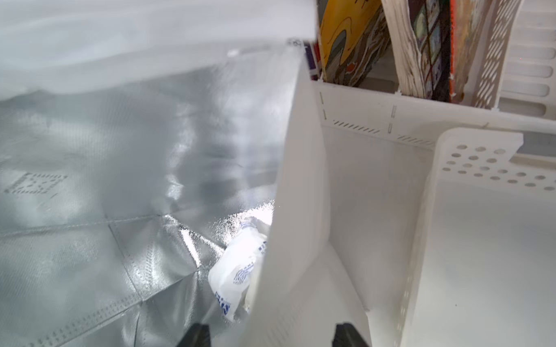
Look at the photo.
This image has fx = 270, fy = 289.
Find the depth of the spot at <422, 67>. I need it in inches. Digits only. 9.8
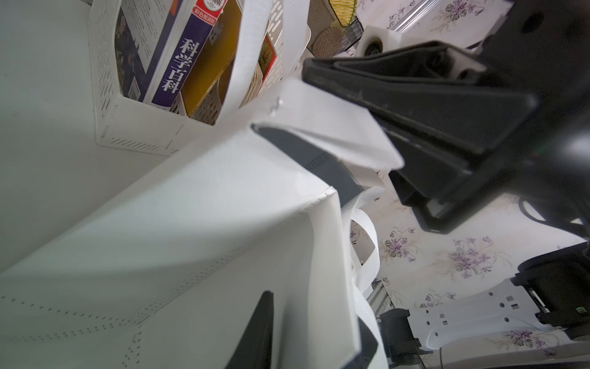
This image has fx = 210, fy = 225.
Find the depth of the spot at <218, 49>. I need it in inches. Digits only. 10.8
